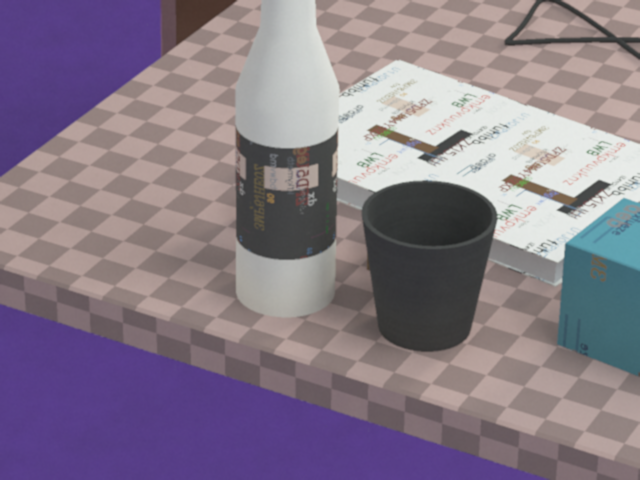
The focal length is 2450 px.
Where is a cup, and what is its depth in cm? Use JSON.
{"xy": [427, 278], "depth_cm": 139.2}
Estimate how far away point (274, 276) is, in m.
1.444
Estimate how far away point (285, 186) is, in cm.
141.2
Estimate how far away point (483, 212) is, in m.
1.428
